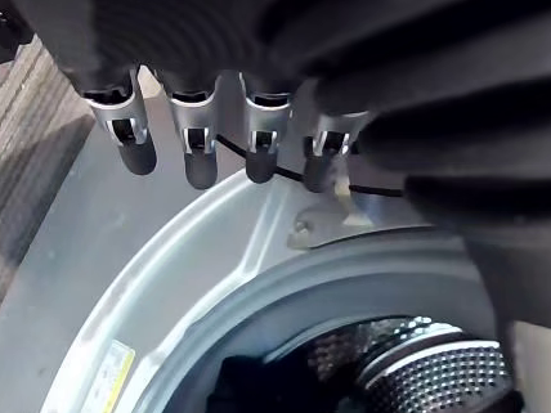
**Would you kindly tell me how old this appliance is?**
Sorry, the photo can't tell me that.

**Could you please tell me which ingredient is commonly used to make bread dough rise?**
Yeast.

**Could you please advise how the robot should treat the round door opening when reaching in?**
Move the hand in slowly through the middle, taking care not to scrape or snag the rubber seal around the rim.

**Give me the depth of point (147, 286). (Unit: m) Tell me briefly.**
0.281 meters.

**Is the separation between the perforated drum near (434, 385) and the camera under 0.3 meters?**
Nope.

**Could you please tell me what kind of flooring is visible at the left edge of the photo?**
It looks like a wood-grain floor in greyish-brown tones.

